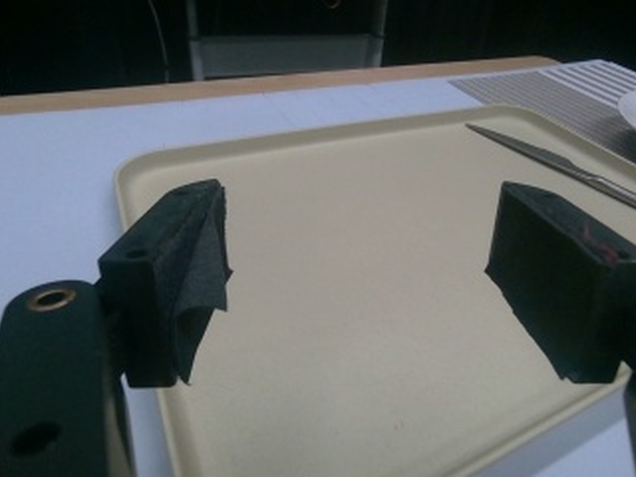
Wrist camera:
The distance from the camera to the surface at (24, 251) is 245 millimetres.
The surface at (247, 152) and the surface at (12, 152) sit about 170 millimetres from each other.
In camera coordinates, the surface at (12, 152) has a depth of 325 millimetres.
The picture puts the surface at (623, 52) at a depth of 1094 millimetres.
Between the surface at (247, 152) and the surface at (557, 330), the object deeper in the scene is the surface at (247, 152).
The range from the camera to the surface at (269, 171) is 317 millimetres.
